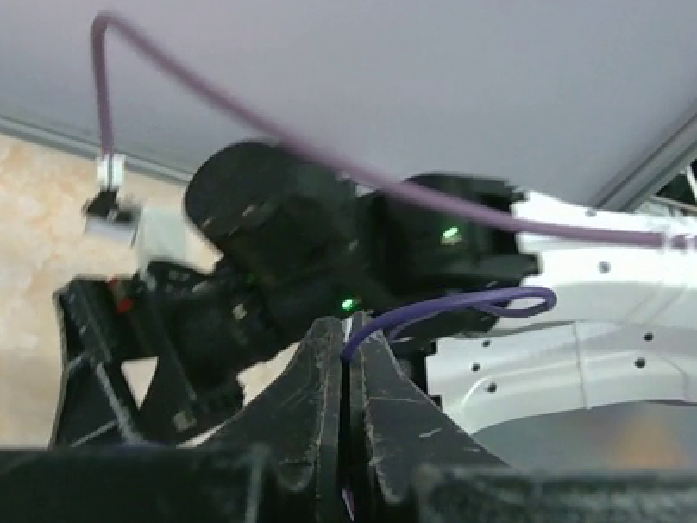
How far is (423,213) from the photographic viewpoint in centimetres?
34.1

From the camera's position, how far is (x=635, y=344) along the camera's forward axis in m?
0.454

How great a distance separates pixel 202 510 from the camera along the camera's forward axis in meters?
0.033

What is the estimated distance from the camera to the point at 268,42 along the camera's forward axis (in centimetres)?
64.5

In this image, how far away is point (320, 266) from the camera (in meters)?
0.334

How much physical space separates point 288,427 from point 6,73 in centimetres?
73.2

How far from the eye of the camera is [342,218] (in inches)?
12.63

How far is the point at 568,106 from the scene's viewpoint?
68.7 cm

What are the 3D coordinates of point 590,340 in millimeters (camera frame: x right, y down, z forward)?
(166, 54, 465)

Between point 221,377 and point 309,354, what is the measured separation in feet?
0.913

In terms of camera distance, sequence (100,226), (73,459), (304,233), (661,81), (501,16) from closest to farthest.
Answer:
(73,459) < (304,233) < (100,226) < (501,16) < (661,81)

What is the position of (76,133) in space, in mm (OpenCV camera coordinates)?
(-291, -137, 715)

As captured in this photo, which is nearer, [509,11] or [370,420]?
[370,420]

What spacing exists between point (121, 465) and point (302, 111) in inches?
27.62

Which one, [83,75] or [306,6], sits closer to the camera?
[306,6]

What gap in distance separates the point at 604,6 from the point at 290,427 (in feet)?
2.004

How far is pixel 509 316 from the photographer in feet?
1.156

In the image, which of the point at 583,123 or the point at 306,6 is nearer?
the point at 306,6

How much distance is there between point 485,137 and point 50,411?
0.502 m

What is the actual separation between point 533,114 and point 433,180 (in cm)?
39.0

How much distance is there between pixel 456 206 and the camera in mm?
331

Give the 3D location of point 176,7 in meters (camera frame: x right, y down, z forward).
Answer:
(-0.160, -0.236, 0.620)

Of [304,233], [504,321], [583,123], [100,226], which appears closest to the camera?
[304,233]
